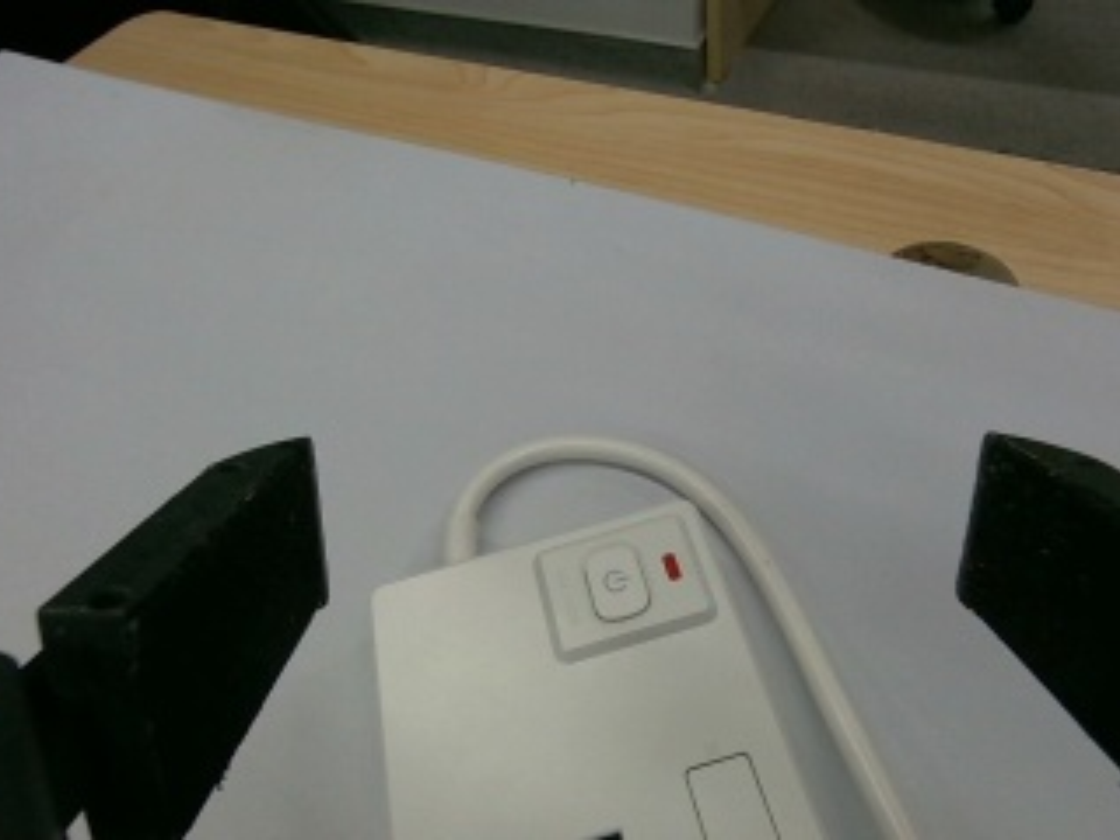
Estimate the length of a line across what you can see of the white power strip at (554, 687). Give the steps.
Physical size ~ 8.4 cm
Opposite edges: (384, 703), (753, 669)
Size in pixels = sqrt((753 - 384)**2 + (703 - 669)**2) = 371 px
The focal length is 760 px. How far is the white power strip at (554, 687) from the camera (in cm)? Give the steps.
Distance = focal length * physical size / size in pixels = 760 * 8.4 / 371 = 17.2 cm
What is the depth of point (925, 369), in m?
0.24
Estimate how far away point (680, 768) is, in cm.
15.7
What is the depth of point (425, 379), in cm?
26.2
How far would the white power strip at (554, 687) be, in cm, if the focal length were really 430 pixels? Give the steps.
Distance = focal length * physical size / size in pixels = 430 * 8.4 / 371 = 9.7 cm
